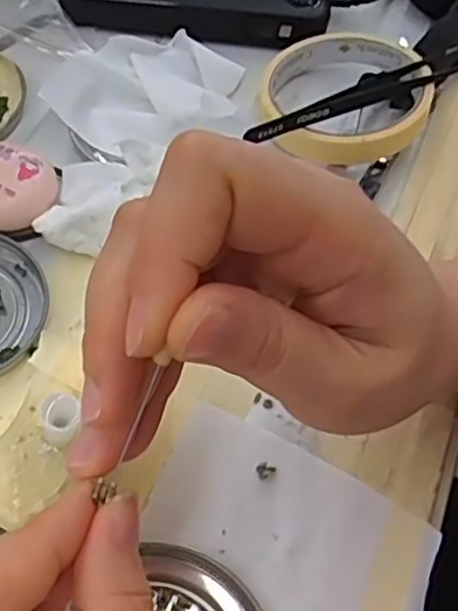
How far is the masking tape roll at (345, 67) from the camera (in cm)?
37.1
